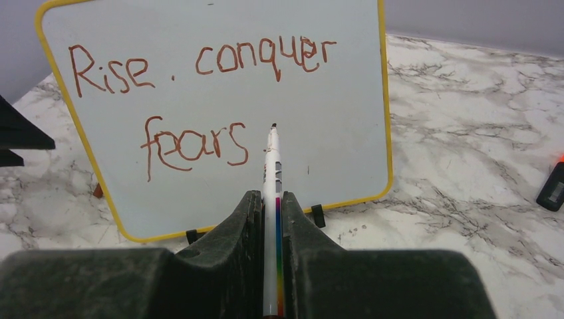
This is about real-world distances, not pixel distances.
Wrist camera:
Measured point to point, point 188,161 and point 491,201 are 39.1 centimetres apart.
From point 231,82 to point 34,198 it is 39.3 centimetres.
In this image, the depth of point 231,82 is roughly 31.1 centimetres.
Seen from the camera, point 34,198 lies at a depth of 45.2 centimetres.
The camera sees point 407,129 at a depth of 45.6 centimetres.
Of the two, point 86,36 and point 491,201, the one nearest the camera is point 86,36.
